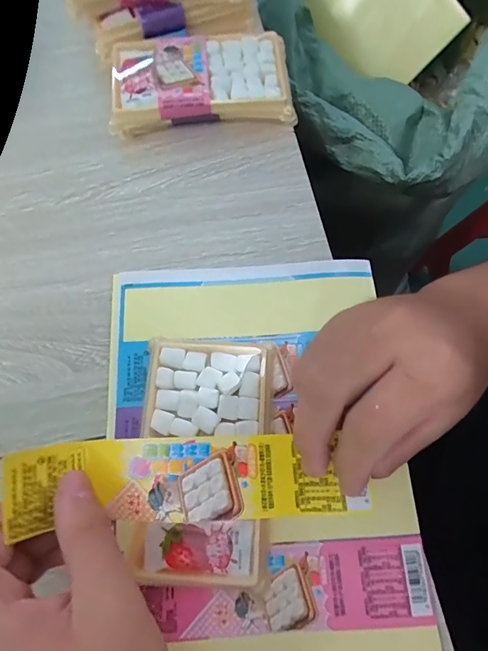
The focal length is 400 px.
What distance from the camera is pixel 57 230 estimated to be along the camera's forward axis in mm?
285

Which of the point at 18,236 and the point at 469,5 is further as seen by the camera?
the point at 469,5

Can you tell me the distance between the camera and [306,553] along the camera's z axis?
0.725 ft

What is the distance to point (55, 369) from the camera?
254 millimetres

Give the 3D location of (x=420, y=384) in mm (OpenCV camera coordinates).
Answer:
(69, 23, 156)

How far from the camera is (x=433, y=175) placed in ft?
1.204

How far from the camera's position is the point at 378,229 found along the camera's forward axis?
1.777ft

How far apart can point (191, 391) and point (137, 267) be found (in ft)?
0.321

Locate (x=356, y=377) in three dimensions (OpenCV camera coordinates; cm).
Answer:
(4.6, 2.1, 16.2)

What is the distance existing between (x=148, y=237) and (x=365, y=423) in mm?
202

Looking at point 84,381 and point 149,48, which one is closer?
point 84,381

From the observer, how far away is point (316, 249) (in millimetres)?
282

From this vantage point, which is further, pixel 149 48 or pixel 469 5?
pixel 469 5

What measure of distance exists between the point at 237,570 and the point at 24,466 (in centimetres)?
12.1

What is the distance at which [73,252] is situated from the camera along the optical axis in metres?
0.280

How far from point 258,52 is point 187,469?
0.311m

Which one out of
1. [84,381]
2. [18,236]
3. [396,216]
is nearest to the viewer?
[84,381]

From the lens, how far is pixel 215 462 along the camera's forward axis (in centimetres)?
19.1

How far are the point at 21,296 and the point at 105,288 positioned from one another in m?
0.056

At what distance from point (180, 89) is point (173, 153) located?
1.72 inches

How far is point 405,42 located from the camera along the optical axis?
2.335 feet

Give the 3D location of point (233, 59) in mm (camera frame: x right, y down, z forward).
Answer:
(-8, -205, 308)

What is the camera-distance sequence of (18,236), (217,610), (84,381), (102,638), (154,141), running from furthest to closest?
(154,141) → (18,236) → (84,381) → (217,610) → (102,638)
